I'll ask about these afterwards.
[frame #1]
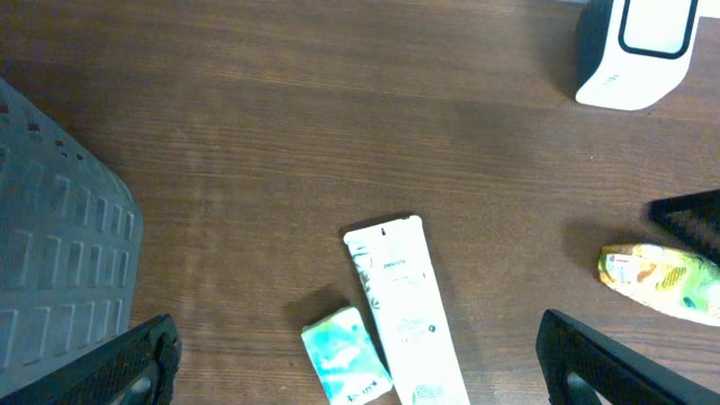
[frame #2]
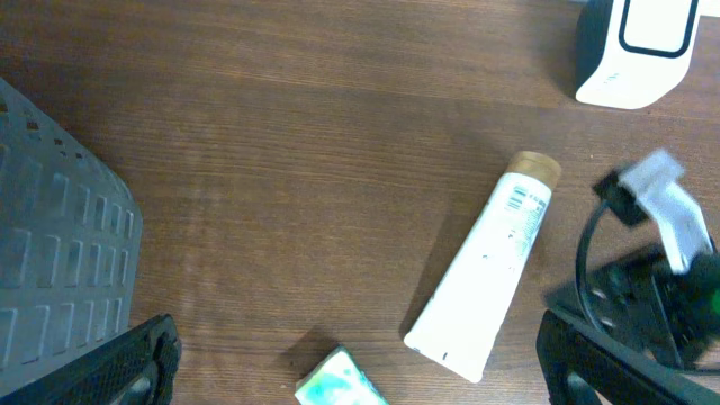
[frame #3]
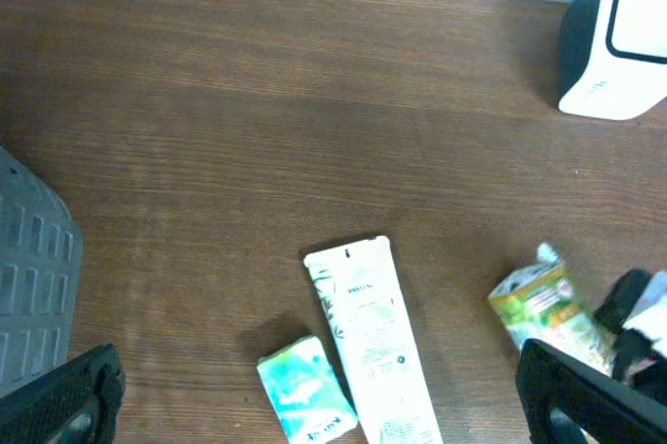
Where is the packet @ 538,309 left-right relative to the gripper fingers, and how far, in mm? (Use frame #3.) right: 169 mm
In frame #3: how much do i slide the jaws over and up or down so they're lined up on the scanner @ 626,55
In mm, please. right: 272 mm, up: 50 mm
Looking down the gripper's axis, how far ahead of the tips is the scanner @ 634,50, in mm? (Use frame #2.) 316 mm
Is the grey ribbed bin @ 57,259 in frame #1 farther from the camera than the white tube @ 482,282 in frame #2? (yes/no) no
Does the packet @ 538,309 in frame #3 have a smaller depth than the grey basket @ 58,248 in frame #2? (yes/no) no
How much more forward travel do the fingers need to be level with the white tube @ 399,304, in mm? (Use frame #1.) 177 mm
